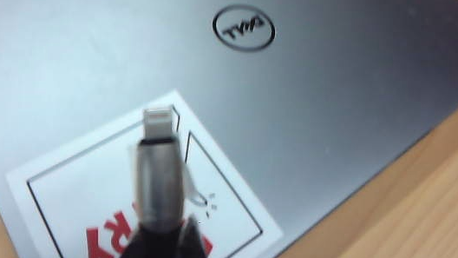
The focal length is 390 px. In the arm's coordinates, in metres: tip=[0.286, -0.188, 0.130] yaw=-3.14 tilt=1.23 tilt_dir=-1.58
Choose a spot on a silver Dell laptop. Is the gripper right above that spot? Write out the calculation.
Silver Dell laptop: pixel (313, 51)
Where the gripper would land: below the picture
Gap right in the picture ≈ 0.077 m
Gap up in the picture ≈ 0.140 m
Picture right, in the arm's axes = (cos(yaw), sin(yaw)) = (cos(-3.14), sin(-3.14)) = (-1.000, -0.002)
Picture up, in the arm's axes = (-sin(yaw), cos(yaw)) = (0.002, -1.000)
Move = gap right × picture right + gap up × picture up = 0.077 × (-1.000, -0.002) + 0.140 × (0.002, -1.000) = (-0.077, -0.140) m
Goal = tip + move = (0.286, -0.188) + (-0.077, -0.140) = (0.209, -0.328) m
Distance to move = √((-0.077)² + (-0.140)²) = 0.160 m
Lined up (within 0.02 m)? 0.160 ≥ 0.02, so no
